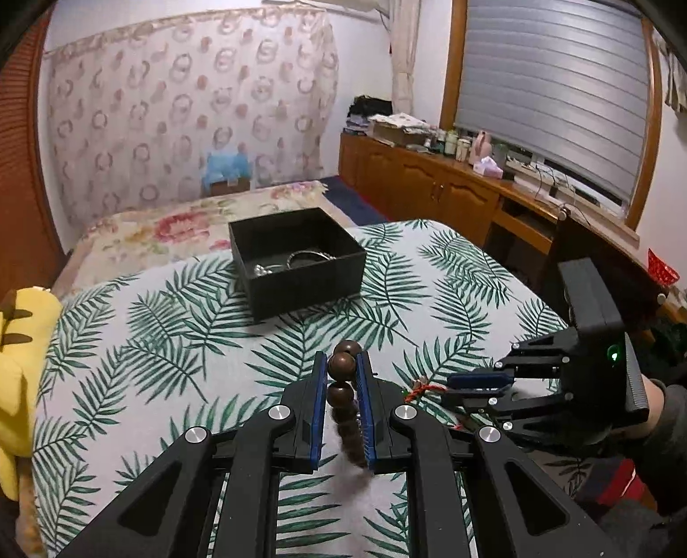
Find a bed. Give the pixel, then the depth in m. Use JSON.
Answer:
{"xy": [165, 225], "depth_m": 1.026}

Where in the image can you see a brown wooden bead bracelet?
(343, 392)

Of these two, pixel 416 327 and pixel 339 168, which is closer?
pixel 416 327

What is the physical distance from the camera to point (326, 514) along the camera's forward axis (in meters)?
0.132

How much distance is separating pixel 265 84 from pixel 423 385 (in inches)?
86.47

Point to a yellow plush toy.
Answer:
[14, 367]

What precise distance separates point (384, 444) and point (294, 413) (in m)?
0.029

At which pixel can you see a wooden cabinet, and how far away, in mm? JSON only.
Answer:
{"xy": [432, 185], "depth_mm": 1524}

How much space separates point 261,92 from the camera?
1.639m

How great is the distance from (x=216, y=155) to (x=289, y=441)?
218.6 centimetres

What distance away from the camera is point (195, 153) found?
65.32 inches

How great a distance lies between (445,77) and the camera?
5.061ft

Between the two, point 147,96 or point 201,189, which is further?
point 201,189

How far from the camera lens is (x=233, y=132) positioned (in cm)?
173.3

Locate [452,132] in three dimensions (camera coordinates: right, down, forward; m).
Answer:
(0.782, -1.070, 1.665)

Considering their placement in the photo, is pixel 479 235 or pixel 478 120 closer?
pixel 479 235

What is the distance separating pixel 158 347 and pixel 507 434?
1.036 ft

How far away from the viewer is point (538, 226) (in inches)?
41.54

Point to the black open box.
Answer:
(298, 261)

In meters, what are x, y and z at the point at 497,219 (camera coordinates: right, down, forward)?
(0.776, -0.308, 1.200)

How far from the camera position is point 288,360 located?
237 millimetres

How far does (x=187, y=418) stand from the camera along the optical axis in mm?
175
